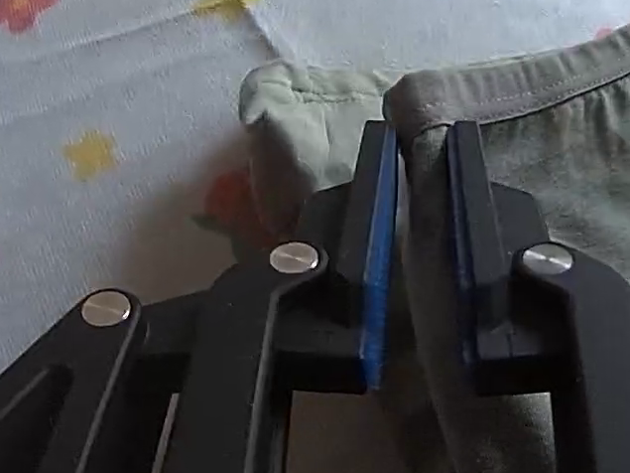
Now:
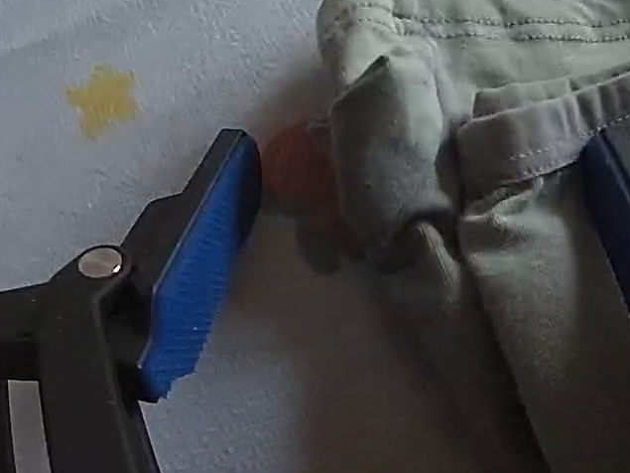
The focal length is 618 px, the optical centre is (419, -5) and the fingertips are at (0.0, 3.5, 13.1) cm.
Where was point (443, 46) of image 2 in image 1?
[335, 107]
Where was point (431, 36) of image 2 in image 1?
[325, 102]
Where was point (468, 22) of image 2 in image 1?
[353, 92]
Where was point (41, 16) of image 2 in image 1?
[40, 93]
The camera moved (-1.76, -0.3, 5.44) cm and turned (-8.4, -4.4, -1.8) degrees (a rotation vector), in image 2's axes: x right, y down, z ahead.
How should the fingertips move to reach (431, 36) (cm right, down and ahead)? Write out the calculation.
Match in image 1: (325, 102)
Lens distortion: small
Corrected for the turn = (325, 102) rotated by (8.4, 4.4, 1.8) degrees = (372, 8)
Parallax in x = 372 − 431 = -59 px
Pixels from centre = 372 − 419 = -47 px
Depth = (focal length × move right − pixels from centre × move ahead) / parallax = (618 × (-1.76) − (-47) × 5.44) / (-59) = (-1087.68 − (-255.68)) / (-59) = -832 / (-59) = 14.1 cm
Right of the camera = (x − centre x) × depth / focal length = (431 − 419) × 14.1 / 618 = 0.3 cm
Down from the camera = (y − centre y) × depth / focal length = (36 − (-5)) × 14.1 / 618 = 0.9 cm
Offset = (right, down, depth) − fingertips = (0.3, 0.9, 14.1) − (0.0, 3.5, 13.1) = (0.3, -2.6, 1.0) cm
Is that point where the fingertips would close? no
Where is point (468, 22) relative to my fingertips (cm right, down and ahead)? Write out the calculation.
Match in image 1: (353, 92)
Lens distortion: small
Corrected for the turn = (353, 92) rotated by (8.4, 4.4, 1.8) degrees = (400, -1)
Parallax in x = 400 − 468 = -68 px
Pixels from centre = 400 − 419 = -19 px
Depth = (focal length × move right − pixels from centre × move ahead) / parallax = (618 × (-1.76) − (-19) × 5.44) / (-68) = (-1087.68 − (-103.36)) / (-68) = -984.32 / (-68) = 14.5 cm
Right of the camera = (x − centre x) × depth / focal length = (468 − 419) × 14.5 / 618 = 1.1 cm
Down from the camera = (y − centre y) × depth / focal length = (22 − (-5)) × 14.5 / 618 = 0.6 cm
Offset = (right, down, depth) − fingertips = (1.1, 0.6, 14.5) − (0.0, 3.5, 13.1) = (1.1, -2.9, 1.4) cm
Is that point where the fingertips would close? no
